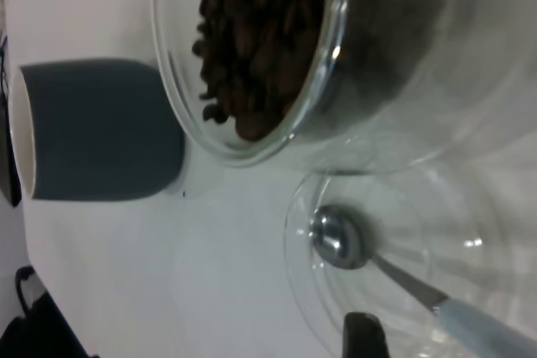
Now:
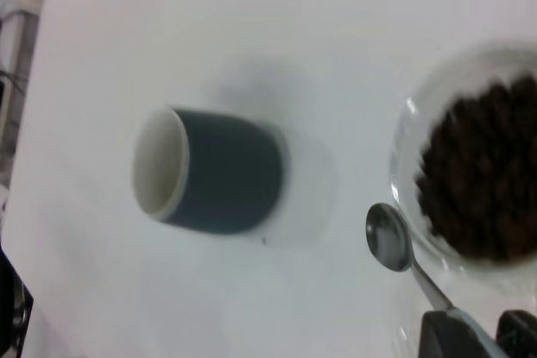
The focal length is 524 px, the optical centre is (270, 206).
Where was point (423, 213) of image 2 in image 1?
[209, 94]
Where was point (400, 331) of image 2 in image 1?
[317, 269]
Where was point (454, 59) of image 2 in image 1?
out of view
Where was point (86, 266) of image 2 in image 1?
[79, 265]
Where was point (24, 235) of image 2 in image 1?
[40, 246]
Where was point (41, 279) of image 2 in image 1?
[57, 286]
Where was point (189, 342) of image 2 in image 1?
[159, 326]
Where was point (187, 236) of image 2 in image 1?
[133, 210]
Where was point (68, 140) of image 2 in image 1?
hidden
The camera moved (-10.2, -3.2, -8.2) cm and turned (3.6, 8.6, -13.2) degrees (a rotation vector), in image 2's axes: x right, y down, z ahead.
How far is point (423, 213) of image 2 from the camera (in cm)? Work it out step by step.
In image 1: (209, 94)
Lens distortion: small
Without the rotation = (209, 94) rotated by (-3.6, -8.6, 13.2) degrees = (153, 105)
Shift in x = 153 - 423 = -270 px
Pixels from centre = 153 - 270 = -117 px
Depth = (focal length · move right - pixels from centre · move ahead) / shift = (524 · (-10.2) - (-117) · (-8.2)) / (-270) = (-5344.8 - 959.4) / (-270) = -6304.2 / (-270) = 23.3 cm
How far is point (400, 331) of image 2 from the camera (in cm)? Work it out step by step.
In image 1: (317, 269)
Lens distortion: small
Without the rotation = (317, 269) rotated by (-3.6, -8.6, 13.2) degrees = (219, 303)
Shift in x = 219 - 400 = -181 px
Pixels from centre = 219 - 270 = -51 px
Depth = (focal length · move right - pixels from centre · move ahead) / shift = (524 · (-10.2) - (-51) · (-8.2)) / (-181) = (-5344.8 - 418.2) / (-181) = -5763 / (-181) = 31.8 cm
